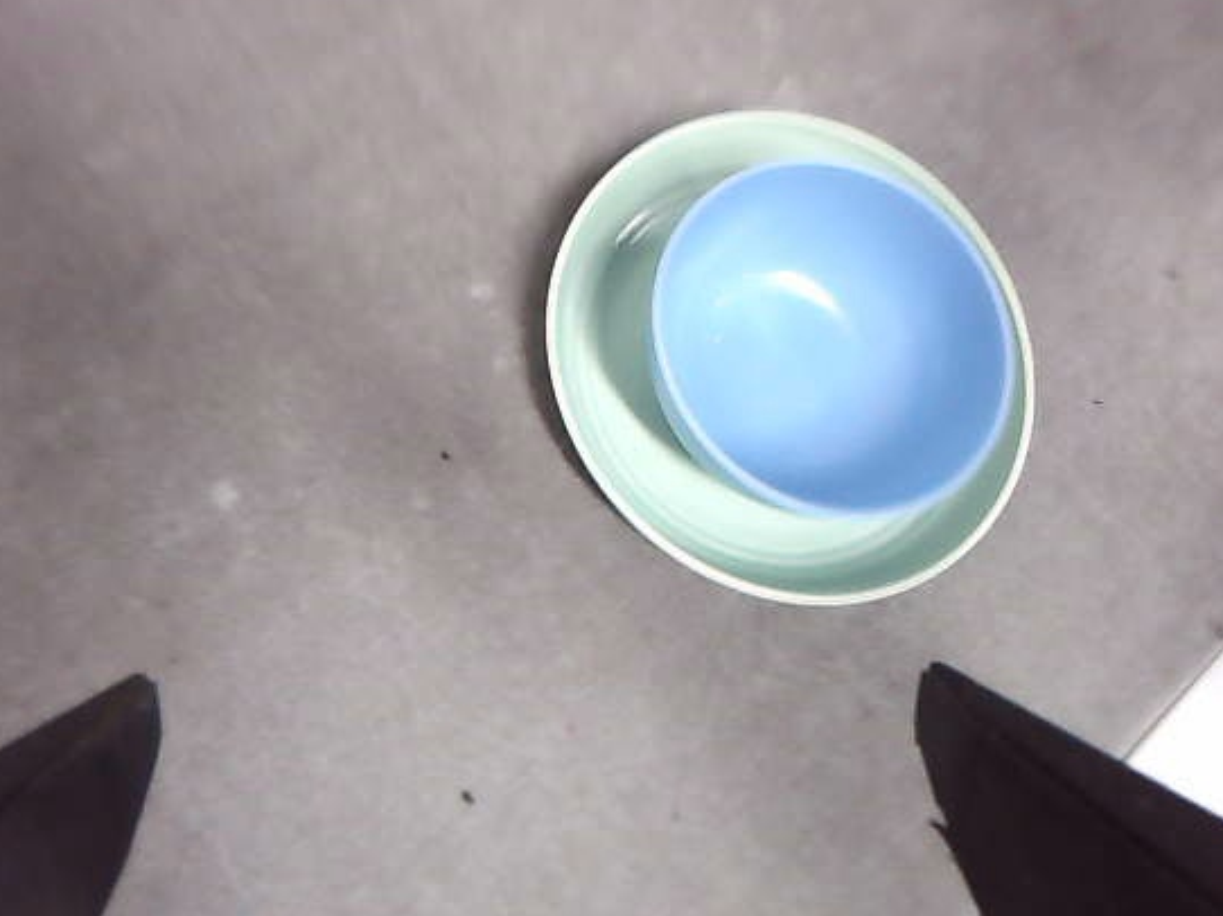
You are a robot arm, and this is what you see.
1. What's the minimum gripper opening that fits around the green plate at (605, 341) (cm)?
20.1
2. How far does the blue bowl at (833, 337) lie from the point of view of this shot (cm)?
42.7
